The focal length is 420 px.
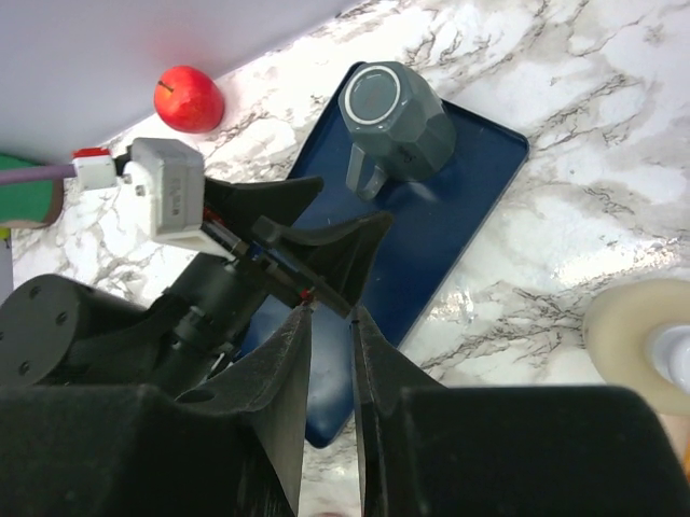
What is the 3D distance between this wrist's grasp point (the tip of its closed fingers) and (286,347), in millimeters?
47

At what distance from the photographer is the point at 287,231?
9.30 inches

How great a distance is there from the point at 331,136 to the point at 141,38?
0.244 metres

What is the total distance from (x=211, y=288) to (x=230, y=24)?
35.8 centimetres

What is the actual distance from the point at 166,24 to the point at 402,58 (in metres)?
0.264

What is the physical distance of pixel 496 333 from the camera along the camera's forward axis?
382 millimetres

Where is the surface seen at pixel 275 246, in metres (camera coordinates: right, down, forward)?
(-0.039, -0.008, 0.231)

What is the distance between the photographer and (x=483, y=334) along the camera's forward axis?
0.386 metres

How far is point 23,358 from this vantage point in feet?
0.651

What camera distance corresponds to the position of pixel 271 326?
19.23 inches

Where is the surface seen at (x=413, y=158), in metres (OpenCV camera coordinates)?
(0.057, -0.088, 0.366)

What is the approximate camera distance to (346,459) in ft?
1.436

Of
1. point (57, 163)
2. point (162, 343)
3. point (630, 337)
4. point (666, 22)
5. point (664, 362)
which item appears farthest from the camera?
point (57, 163)

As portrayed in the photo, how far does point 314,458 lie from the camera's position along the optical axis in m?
0.454

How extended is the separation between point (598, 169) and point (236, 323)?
31.9 cm

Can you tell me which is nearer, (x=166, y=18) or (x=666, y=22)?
(x=666, y=22)

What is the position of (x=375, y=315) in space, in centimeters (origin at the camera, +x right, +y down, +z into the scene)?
(2.8, 5.5, 43.2)

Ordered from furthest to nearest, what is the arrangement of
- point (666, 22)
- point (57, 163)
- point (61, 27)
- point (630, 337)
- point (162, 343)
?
point (57, 163) > point (61, 27) > point (666, 22) > point (162, 343) > point (630, 337)

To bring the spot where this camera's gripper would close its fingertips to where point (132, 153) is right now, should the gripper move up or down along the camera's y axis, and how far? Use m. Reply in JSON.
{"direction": "up", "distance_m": 0.075}

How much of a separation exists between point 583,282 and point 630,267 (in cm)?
3.6

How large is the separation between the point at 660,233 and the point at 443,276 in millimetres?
176

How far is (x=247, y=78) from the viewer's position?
1.757 ft

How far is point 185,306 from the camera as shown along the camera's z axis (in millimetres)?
268

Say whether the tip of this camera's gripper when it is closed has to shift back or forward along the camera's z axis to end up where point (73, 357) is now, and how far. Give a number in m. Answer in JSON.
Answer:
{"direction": "forward", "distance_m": 0.048}

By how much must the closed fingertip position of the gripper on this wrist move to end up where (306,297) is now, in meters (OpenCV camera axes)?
(-0.023, 0.007, 0.151)

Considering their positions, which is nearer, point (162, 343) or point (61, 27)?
point (162, 343)

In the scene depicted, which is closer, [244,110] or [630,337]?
[630,337]
